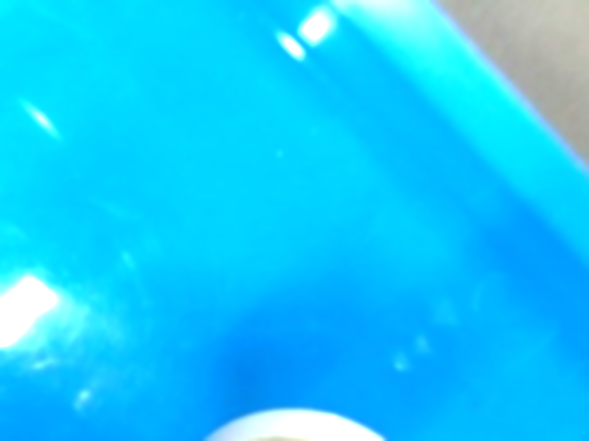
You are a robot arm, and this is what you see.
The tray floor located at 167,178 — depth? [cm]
Close to 18.8 cm.
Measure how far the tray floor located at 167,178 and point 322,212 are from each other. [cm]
That's roughly 4.0 cm.
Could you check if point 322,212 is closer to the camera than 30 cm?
Yes
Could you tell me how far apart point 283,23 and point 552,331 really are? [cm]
They're about 10.6 cm apart.
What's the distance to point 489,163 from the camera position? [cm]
Point 489,163 sits about 15.5 cm away.
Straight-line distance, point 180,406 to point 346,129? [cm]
8.6 cm
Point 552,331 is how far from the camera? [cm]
Its depth is about 18.8 cm.
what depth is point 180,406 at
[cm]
Maybe 19.4 cm.
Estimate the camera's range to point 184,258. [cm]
19.0 cm from the camera.
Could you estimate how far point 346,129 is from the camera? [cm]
Looks like 18.5 cm.
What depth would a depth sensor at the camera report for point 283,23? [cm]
I'd say 18.1 cm.
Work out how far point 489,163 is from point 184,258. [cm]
Approximately 8.2 cm.
